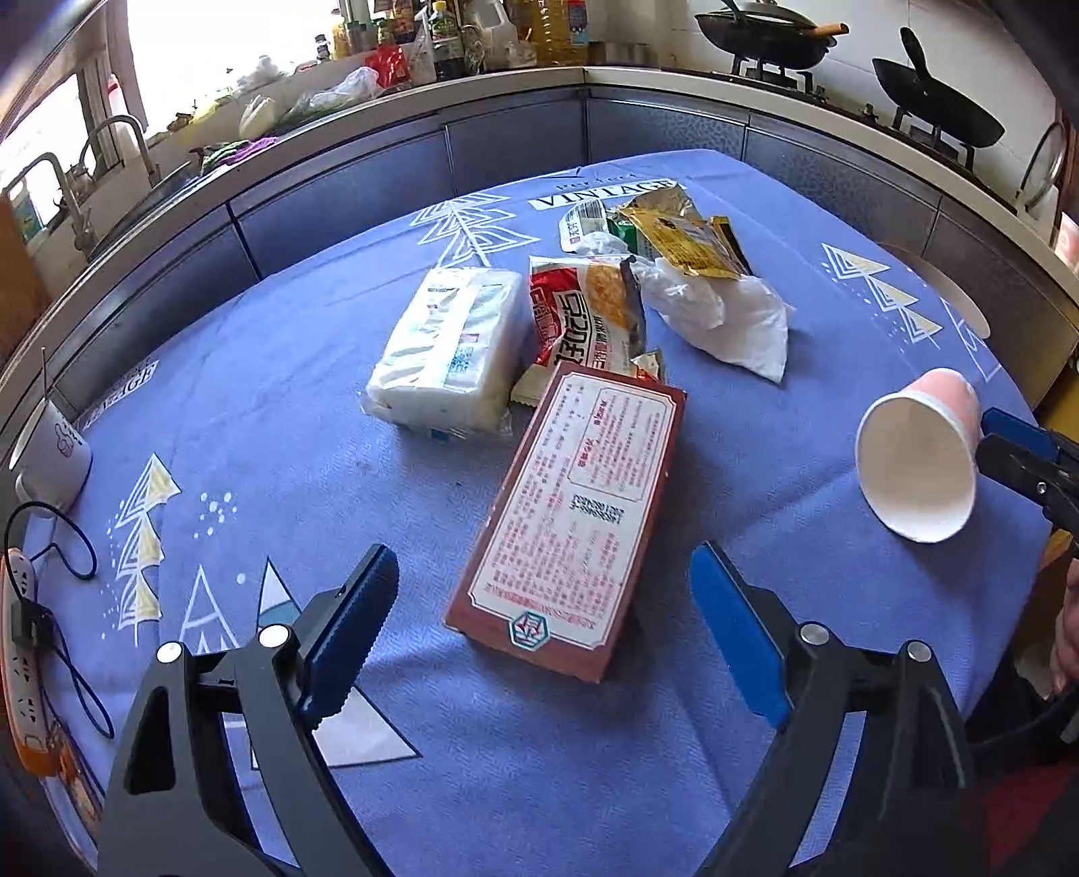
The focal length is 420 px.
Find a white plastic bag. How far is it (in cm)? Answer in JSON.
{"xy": [729, 318], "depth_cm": 21.4}
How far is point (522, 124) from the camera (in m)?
0.646
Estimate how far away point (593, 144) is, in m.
0.766
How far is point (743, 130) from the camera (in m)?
0.525
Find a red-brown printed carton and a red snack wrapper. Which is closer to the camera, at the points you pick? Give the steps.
Red-brown printed carton: at (580, 513), depth ≈ 14.5 cm
Red snack wrapper: at (587, 318), depth ≈ 19.6 cm
Compare the depths: 14.5 < 19.6
Answer: red-brown printed carton
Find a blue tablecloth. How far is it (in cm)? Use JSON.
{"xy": [270, 419], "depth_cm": 22.2}
